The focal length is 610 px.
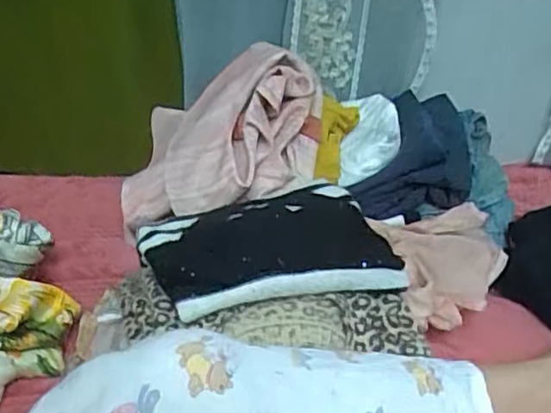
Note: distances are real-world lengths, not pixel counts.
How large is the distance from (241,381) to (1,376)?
35.6cm

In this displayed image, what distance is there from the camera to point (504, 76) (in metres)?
1.00

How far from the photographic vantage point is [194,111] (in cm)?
83.2

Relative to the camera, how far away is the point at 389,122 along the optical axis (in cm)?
87.7

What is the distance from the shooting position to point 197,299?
50.4 centimetres

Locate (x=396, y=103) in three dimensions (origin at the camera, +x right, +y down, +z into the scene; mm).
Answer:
(175, -148, 925)

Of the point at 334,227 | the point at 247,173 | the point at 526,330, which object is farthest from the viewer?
the point at 247,173

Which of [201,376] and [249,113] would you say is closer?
[201,376]

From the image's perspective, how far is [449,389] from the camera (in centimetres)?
51.5

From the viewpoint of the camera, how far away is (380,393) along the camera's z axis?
0.47m

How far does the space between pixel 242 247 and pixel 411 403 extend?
0.671 ft

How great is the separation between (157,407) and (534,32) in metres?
0.82

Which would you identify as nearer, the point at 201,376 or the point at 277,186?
the point at 201,376

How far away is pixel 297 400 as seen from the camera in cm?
42.2

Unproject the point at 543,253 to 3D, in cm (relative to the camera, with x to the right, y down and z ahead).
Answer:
(30.5, 5.5, 70.9)

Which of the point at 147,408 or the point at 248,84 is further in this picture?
the point at 248,84

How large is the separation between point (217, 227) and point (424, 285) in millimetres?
222

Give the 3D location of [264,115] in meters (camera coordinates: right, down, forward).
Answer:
(-0.015, -0.111, 0.766)

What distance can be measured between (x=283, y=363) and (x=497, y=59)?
0.72m

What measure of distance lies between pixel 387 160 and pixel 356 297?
261 millimetres

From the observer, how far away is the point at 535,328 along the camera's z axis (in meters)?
0.69

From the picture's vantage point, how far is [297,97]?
787mm

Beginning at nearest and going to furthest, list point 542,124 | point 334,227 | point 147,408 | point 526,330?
point 147,408
point 334,227
point 526,330
point 542,124
